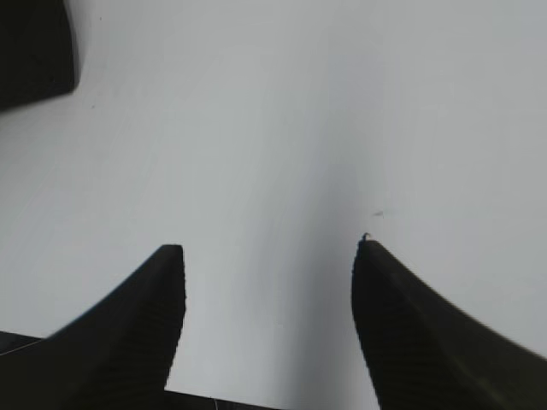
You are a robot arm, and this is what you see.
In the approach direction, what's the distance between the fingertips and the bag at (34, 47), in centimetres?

27.0 cm

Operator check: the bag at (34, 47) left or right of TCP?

left

